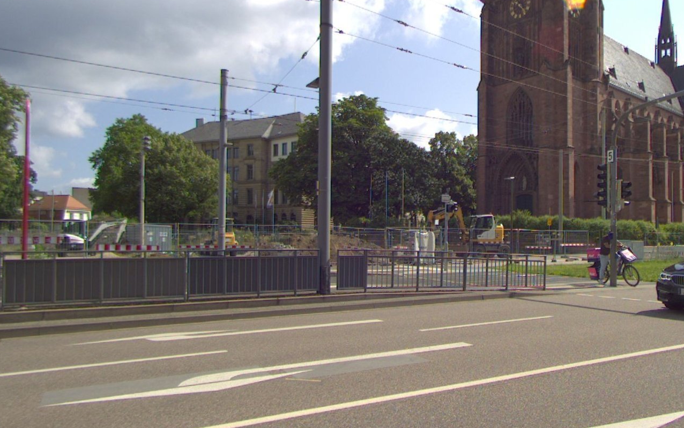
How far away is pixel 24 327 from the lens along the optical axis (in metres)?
8.75

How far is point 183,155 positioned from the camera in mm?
79536

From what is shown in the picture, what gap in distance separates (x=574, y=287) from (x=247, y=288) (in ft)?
29.3

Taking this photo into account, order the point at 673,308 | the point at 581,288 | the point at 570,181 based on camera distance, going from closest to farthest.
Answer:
the point at 673,308 → the point at 581,288 → the point at 570,181

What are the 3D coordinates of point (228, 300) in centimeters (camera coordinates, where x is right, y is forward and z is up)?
(-217, 1053, -162)

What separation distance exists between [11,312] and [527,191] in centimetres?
6258

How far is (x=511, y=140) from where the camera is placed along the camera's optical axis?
208 ft

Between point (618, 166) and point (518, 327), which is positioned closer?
point (518, 327)

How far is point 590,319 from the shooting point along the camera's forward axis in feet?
27.6

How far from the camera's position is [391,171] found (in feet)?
197

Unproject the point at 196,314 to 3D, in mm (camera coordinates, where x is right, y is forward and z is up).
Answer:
(-2591, 9830, -1750)

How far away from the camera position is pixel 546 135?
5980 cm

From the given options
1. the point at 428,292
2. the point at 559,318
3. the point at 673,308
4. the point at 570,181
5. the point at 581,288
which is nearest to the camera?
the point at 559,318

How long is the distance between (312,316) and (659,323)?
5.94 meters

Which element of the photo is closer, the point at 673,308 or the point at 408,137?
the point at 673,308

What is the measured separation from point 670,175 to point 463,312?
72388 mm

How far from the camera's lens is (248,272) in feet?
35.7

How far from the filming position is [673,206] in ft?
221

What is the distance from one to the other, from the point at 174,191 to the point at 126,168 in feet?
30.3

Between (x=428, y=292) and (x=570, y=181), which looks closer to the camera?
(x=428, y=292)

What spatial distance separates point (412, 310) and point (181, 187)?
6902 cm

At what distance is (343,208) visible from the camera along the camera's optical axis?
62.4 meters

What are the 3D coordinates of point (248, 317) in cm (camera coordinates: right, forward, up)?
(-166, 976, -180)
